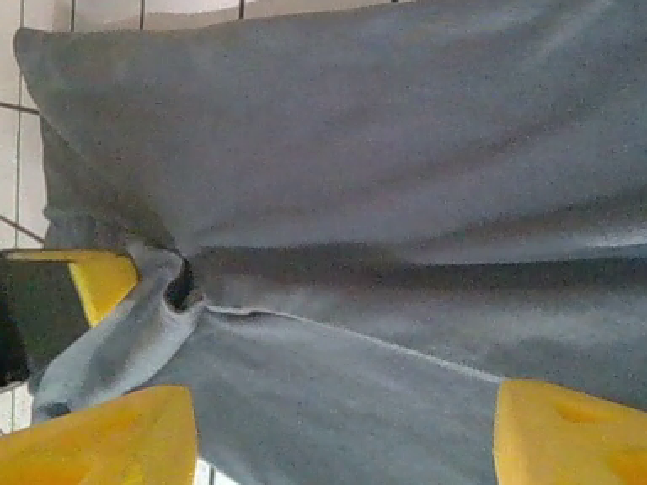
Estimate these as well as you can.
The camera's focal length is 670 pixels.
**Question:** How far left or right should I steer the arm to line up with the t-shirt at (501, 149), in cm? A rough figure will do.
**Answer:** That's 6 cm right.

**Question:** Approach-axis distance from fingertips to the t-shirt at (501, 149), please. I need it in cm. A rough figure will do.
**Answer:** Around 14 cm forward.

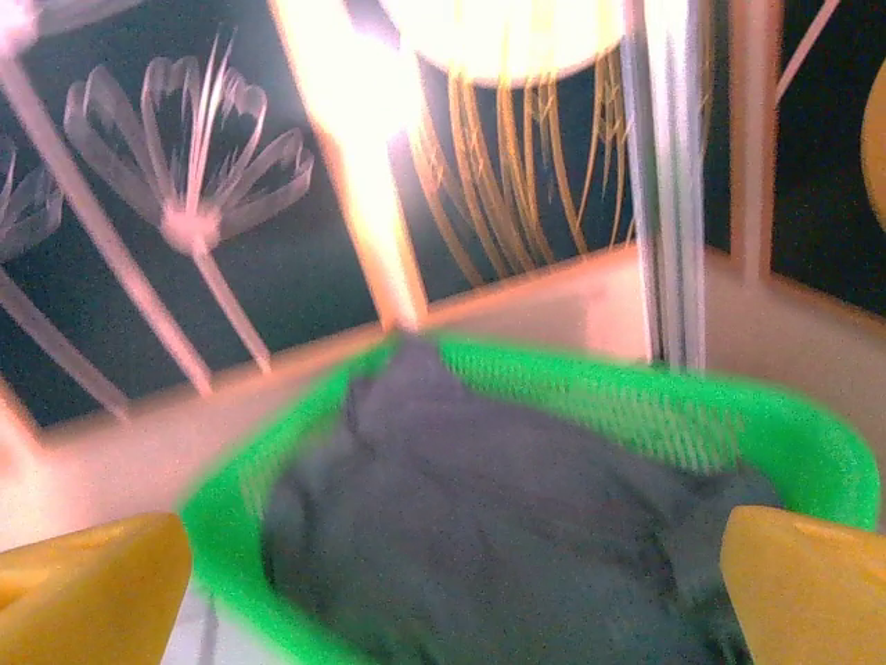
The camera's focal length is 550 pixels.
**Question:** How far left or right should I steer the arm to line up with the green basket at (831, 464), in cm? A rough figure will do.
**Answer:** That's 20 cm right.

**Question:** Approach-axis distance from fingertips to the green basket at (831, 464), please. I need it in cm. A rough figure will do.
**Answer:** Around 16 cm forward.

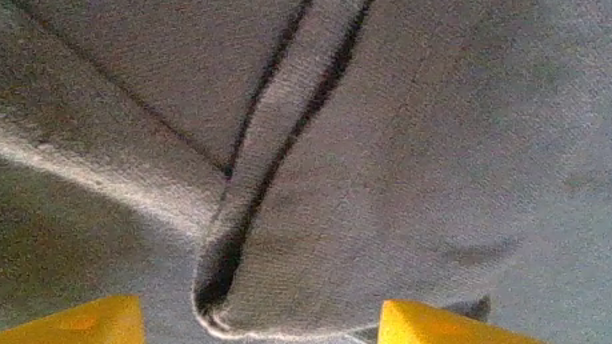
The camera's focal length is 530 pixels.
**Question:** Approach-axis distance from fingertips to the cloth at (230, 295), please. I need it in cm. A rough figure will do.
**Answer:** Around 2 cm forward.

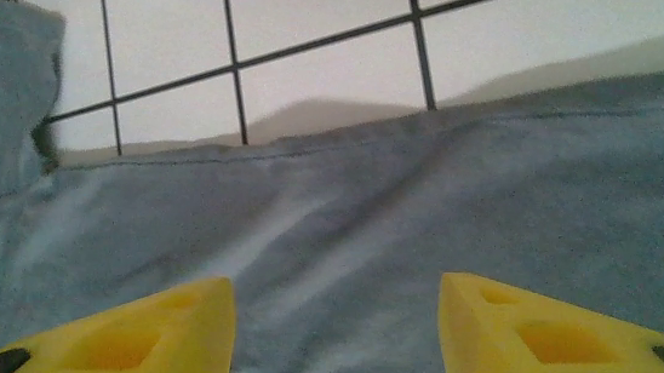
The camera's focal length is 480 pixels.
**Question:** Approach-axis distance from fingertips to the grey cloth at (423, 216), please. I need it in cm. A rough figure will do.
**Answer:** Around 9 cm forward.

